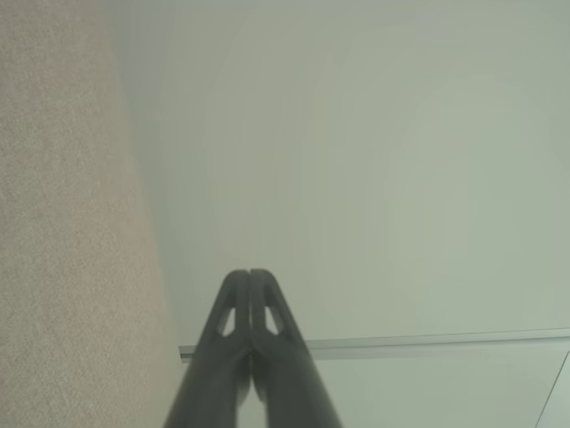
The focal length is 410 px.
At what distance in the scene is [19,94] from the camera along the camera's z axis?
0.210 meters

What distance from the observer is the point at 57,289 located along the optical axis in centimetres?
23.5

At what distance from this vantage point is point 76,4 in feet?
0.928

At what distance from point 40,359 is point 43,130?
13.1 centimetres

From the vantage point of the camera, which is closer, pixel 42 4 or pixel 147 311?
pixel 42 4

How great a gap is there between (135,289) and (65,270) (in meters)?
0.126

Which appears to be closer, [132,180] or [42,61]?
[42,61]

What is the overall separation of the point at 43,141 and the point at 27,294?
8.8 cm

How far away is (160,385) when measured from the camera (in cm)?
43.4

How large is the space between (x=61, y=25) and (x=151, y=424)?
357mm

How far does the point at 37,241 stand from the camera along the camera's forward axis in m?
0.219

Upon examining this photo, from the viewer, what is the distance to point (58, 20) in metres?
0.256

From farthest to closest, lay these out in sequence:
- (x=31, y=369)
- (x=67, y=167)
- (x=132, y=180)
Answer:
(x=132, y=180) → (x=67, y=167) → (x=31, y=369)

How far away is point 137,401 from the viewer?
14.13 inches

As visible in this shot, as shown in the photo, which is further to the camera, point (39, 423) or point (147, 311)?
point (147, 311)

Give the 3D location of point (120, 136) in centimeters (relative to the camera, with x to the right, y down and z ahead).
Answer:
(-14.6, -6.8, 35.3)

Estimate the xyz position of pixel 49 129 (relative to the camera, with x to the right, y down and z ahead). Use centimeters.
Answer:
(-14.3, -5.1, 23.8)

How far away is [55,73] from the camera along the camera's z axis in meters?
0.248

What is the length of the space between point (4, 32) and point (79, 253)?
137 mm

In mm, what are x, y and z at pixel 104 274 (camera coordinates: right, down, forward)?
(-138, 47, 303)

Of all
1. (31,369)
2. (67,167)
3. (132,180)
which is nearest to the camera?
(31,369)

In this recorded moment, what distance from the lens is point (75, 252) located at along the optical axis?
260mm

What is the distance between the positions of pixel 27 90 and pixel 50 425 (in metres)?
0.191
